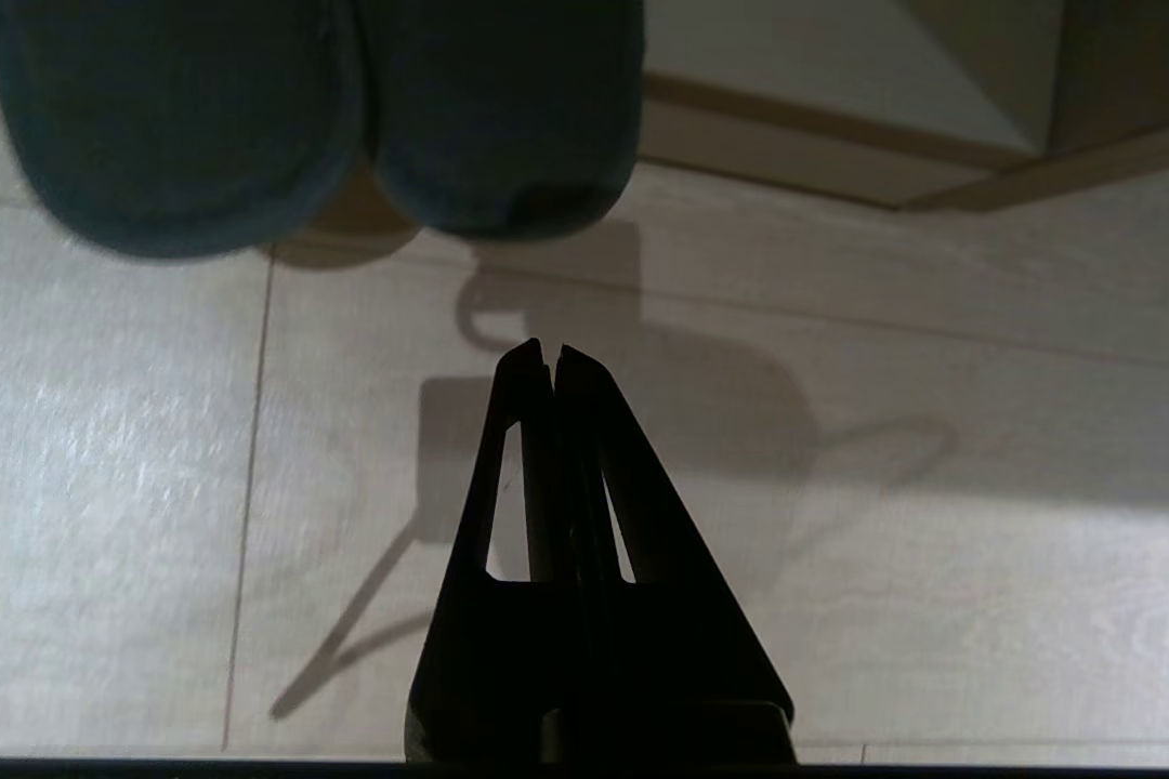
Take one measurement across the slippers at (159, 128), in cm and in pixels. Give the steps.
True size ≈ 7.3 cm
Edge pixels: (8, 128), (362, 128)
Size in pixels = 362 − 8 = 354 px
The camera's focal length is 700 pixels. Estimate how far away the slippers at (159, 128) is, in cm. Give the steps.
Depth = focal length × true size ÷ size in pixels = 700 × 7.3 ÷ 354 = 14.4 cm
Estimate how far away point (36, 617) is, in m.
0.236
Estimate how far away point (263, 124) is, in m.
0.151
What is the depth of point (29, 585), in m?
0.235
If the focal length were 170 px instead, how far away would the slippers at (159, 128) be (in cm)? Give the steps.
Depth = focal length × true size ÷ size in pixels = 170 × 7.3 ÷ 354 = 3.5 cm
